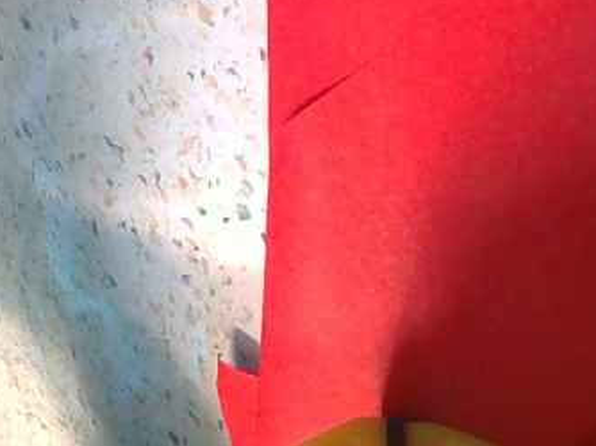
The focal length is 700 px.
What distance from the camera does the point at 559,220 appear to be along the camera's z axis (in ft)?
0.205

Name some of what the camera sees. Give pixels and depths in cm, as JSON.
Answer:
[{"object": "red sheet", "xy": [570, 116], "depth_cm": 5.8}]

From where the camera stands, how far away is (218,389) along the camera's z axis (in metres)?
0.129

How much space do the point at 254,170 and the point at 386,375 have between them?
0.034 metres

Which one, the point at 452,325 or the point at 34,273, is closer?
the point at 452,325

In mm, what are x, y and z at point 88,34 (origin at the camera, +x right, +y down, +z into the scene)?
(-35, -32, 124)

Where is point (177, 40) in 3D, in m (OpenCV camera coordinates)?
(-0.017, -0.026, 0.103)

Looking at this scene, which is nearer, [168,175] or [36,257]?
[168,175]

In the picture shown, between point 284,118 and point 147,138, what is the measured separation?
0.039 m

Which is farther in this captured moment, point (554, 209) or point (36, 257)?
point (36, 257)

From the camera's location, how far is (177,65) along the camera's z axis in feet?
0.346

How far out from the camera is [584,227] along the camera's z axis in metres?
0.061

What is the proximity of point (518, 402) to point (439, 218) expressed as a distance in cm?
2.2

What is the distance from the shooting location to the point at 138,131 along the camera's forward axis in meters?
0.121

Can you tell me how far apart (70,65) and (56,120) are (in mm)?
17

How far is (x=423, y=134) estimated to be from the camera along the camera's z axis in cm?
7.1

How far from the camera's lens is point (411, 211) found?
76 millimetres

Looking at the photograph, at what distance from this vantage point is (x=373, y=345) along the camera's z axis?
8.9 cm
